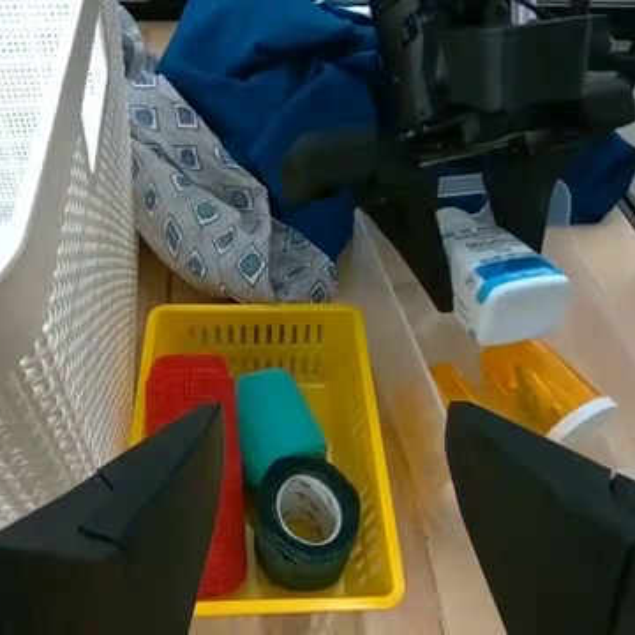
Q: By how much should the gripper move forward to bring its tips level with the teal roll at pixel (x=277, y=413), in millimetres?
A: 156 millimetres.
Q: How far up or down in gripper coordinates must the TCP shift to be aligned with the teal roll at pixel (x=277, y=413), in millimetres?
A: Down 83 millimetres.
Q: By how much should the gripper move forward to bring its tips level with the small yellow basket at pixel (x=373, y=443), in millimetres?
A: 131 millimetres.
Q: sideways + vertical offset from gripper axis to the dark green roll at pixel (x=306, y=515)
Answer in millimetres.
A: Left 2 millimetres, then down 113 millimetres.
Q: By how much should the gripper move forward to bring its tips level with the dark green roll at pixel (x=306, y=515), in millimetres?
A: 116 millimetres.
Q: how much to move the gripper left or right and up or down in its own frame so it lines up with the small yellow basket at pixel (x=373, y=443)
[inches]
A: Right 1.1 inches, then down 3.3 inches.
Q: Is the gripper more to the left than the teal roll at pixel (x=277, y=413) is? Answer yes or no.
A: No.
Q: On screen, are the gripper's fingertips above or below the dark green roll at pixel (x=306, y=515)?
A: Above.
